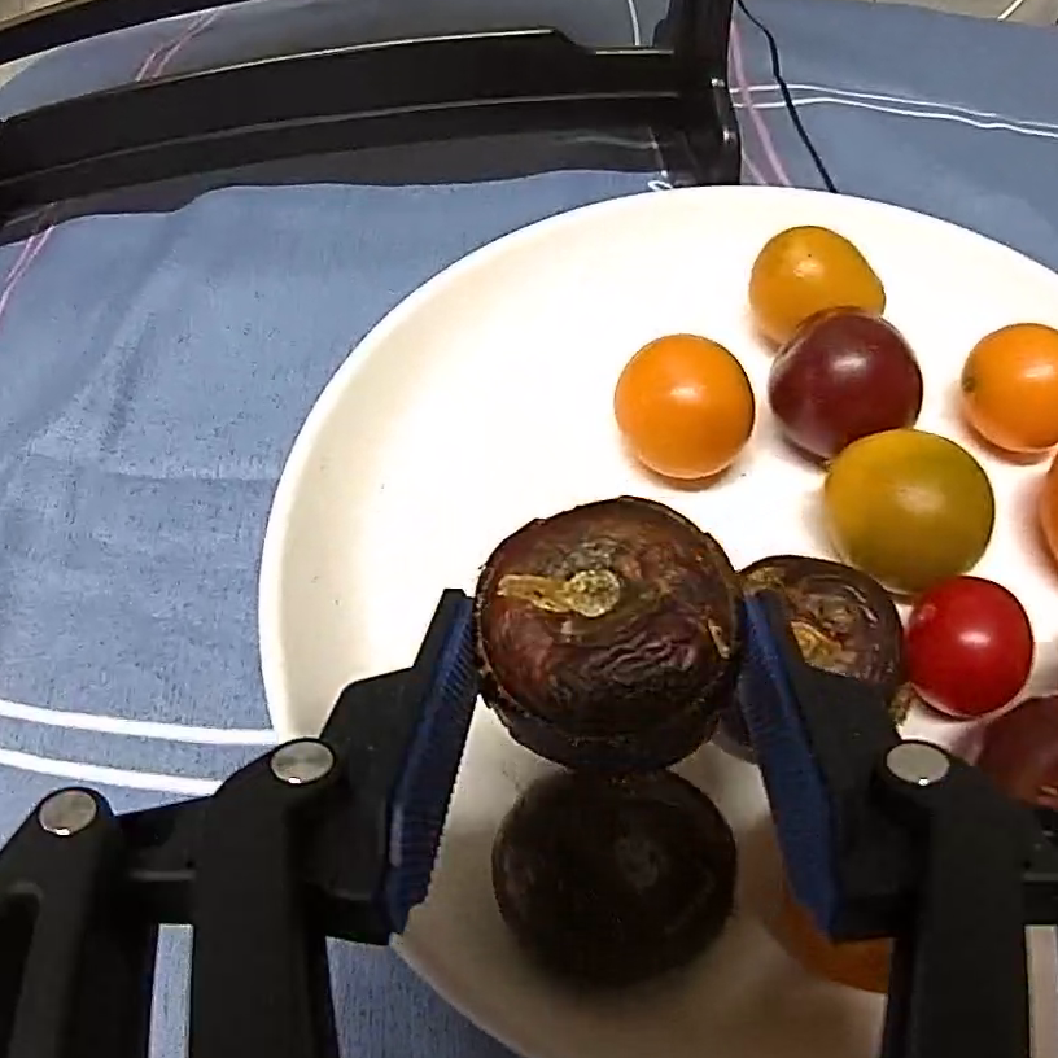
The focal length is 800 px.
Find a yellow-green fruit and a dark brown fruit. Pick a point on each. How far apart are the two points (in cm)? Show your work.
Yellow-green fruit: at (909, 495), depth ≈ 16.3 cm
Dark brown fruit: at (606, 613), depth ≈ 10.6 cm
Difference in the image plane ≈ 6.6 cm
Depth difference = 16.3 - 10.6 = 5.7 cm
Total distance = √(difference in the image plane² + depth difference²) = √(6.6² + 5.7²) = 8.7 cm
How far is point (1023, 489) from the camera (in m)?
0.203
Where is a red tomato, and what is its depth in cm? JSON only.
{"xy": [966, 630], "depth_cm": 14.6}
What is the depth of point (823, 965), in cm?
11.0
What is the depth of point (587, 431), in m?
0.213
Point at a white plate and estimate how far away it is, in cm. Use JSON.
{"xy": [462, 425], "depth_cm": 20.5}
